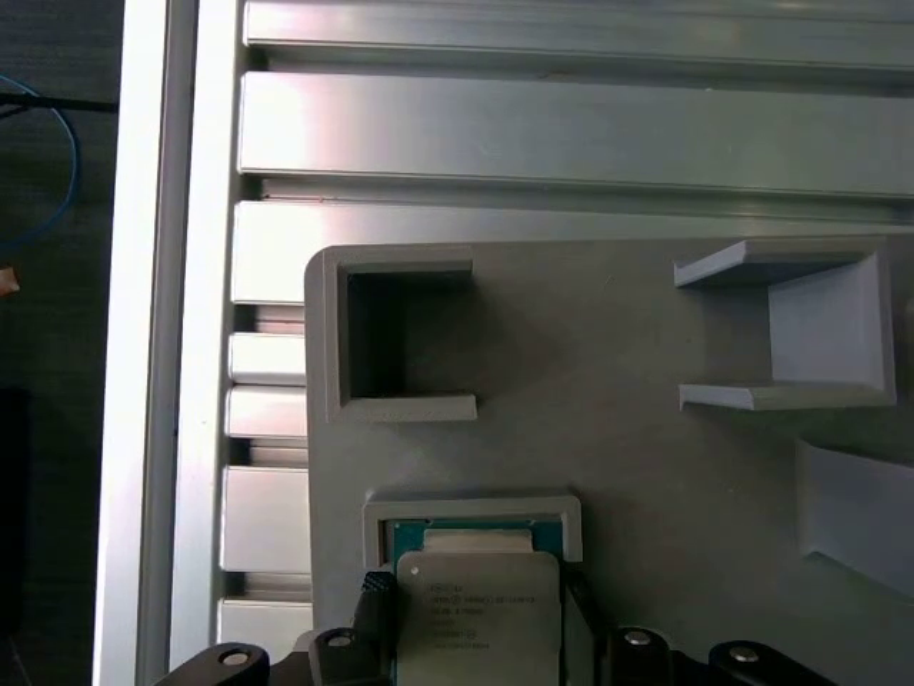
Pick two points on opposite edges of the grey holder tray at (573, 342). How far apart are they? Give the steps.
Real size ≈ 10.6 cm
Opposite edges: (609, 242), (609, 609)
Apparent size = 609 − 242 = 367 px
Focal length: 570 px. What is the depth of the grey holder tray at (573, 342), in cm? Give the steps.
Depth = focal length × real size / apparent size = 570 × 10.6 / 367 = 16.5 cm
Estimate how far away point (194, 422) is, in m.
0.17
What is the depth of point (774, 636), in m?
0.16
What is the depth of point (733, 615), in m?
0.16
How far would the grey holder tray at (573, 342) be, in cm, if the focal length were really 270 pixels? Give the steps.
Depth = focal length × real size / apparent size = 270 × 10.6 / 367 = 7.8 cm
